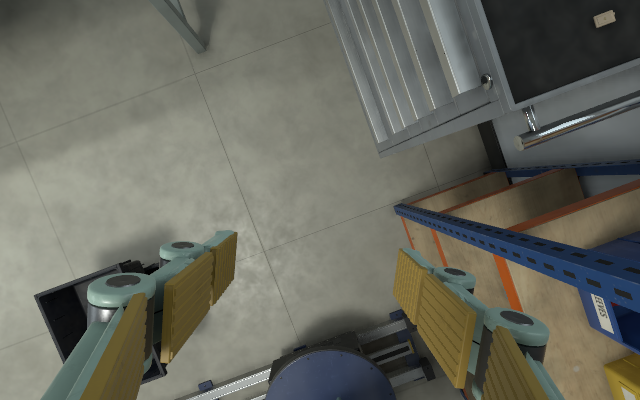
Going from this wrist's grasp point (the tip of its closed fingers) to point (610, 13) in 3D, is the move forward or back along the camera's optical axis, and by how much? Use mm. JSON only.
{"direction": "forward", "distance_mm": 217}

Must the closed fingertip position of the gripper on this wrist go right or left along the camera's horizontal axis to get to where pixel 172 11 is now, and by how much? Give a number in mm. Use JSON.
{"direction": "left", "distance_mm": 467}

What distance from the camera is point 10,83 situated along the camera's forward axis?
1.342 meters

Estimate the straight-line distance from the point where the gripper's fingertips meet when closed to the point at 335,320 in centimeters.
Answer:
131.7

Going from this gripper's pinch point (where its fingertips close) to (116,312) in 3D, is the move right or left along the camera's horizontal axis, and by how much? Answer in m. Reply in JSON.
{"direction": "left", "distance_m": 0.059}

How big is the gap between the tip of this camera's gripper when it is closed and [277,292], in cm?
127.7

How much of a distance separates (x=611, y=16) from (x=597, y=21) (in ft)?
0.064

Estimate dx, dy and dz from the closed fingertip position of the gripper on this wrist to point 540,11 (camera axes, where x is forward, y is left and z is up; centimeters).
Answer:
(22.0, -28.5, 28.6)

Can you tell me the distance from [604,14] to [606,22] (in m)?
0.010

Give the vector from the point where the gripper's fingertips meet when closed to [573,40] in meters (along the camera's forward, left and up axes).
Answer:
(0.223, -0.329, 0.251)

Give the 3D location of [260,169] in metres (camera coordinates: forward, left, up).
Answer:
(1.376, 0.253, 0.130)

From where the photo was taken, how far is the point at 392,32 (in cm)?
62.8

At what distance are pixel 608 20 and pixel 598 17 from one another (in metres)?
0.014

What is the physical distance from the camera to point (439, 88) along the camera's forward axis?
0.543 metres

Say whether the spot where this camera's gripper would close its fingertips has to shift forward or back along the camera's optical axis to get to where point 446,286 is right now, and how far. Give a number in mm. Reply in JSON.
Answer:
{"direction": "back", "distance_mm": 45}

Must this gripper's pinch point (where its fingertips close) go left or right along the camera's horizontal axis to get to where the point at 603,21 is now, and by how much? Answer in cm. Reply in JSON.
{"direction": "right", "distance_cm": 36.3}

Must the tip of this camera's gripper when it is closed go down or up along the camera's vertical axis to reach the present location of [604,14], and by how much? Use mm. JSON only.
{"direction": "up", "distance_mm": 280}

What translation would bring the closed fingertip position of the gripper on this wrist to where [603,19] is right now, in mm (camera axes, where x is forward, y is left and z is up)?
(217, -363, 274)

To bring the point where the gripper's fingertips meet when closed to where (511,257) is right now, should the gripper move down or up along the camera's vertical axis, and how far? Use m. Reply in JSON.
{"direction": "down", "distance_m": 0.056}

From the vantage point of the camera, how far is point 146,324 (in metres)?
0.115
